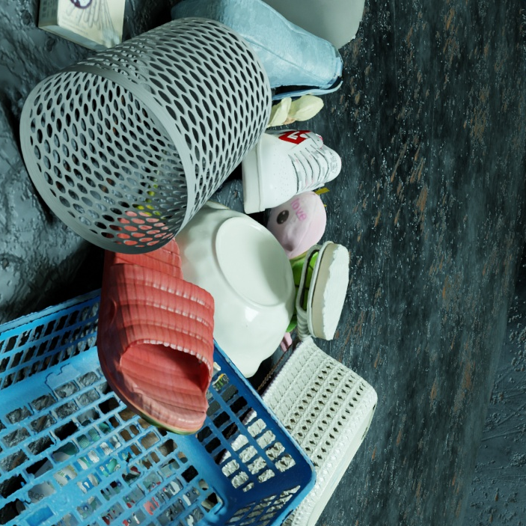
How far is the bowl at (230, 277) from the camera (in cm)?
74.6
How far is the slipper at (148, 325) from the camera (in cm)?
60.0
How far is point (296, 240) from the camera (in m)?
0.888
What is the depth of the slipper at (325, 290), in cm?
83.3
